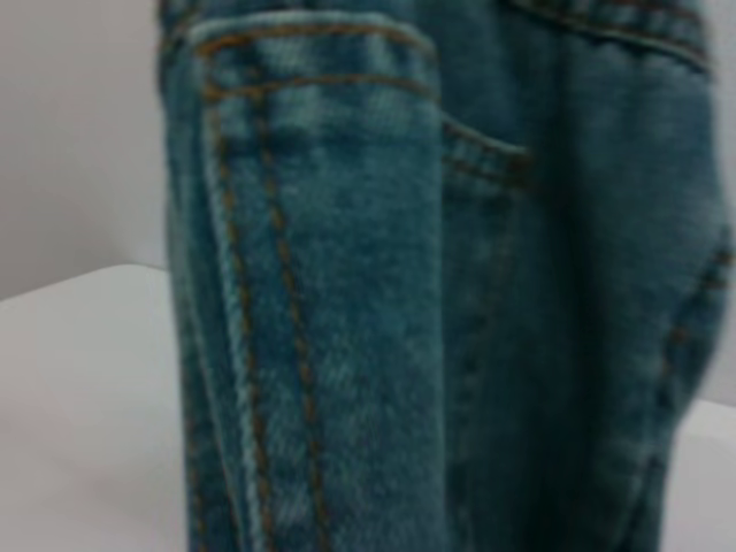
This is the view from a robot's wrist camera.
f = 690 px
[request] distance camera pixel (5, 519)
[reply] roughly 33 cm
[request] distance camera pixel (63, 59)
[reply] roughly 61 cm
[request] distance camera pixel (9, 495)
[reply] roughly 35 cm
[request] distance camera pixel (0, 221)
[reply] roughly 72 cm
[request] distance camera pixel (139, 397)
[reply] roughly 44 cm
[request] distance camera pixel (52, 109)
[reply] roughly 64 cm
